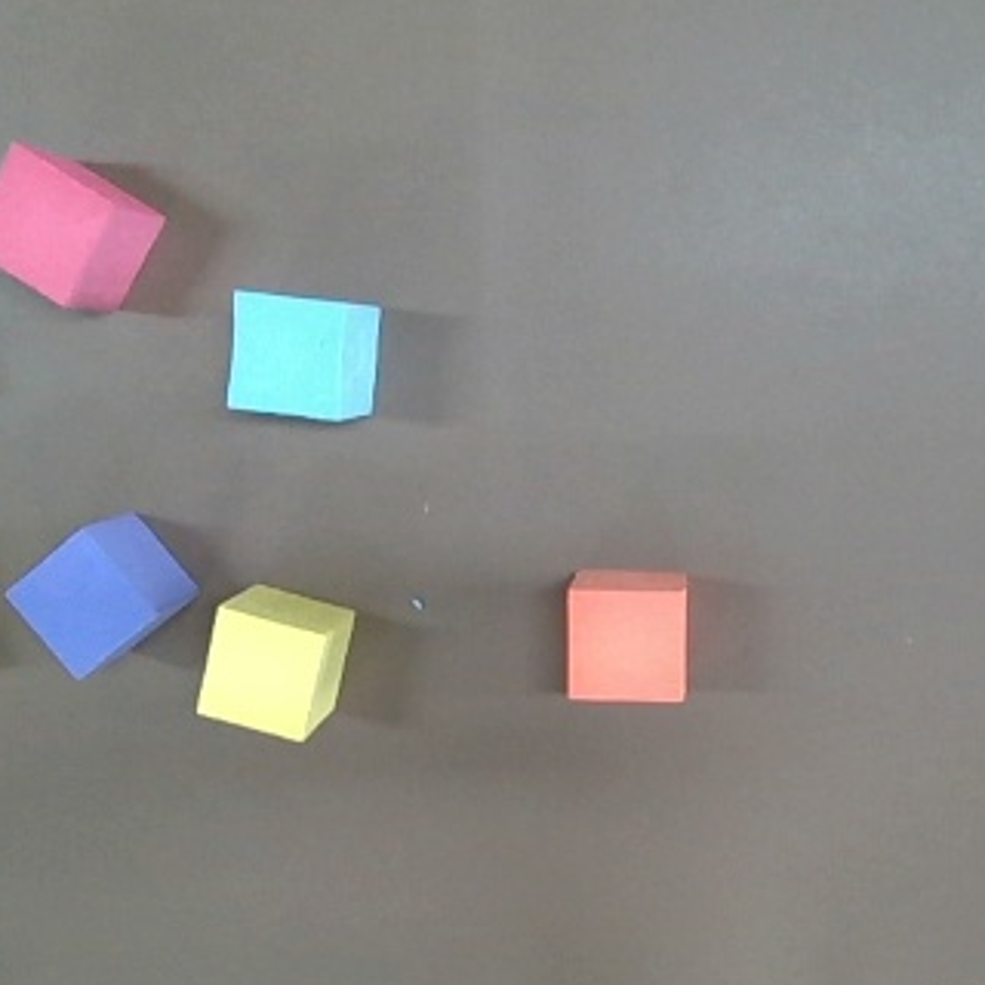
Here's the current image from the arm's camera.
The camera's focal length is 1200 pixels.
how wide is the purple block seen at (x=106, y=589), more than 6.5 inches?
Nope.
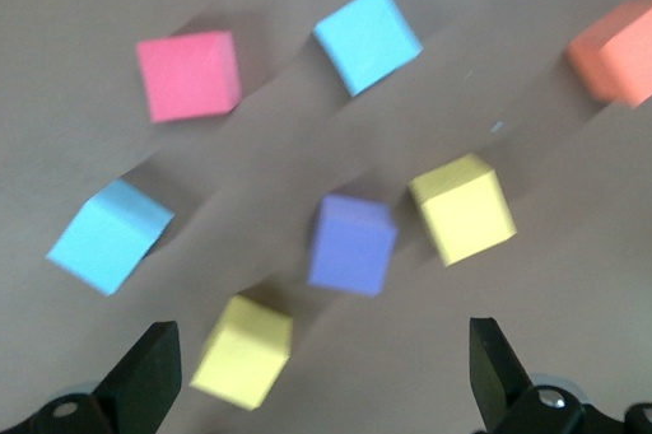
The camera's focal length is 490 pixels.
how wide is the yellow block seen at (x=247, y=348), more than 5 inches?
Nope.
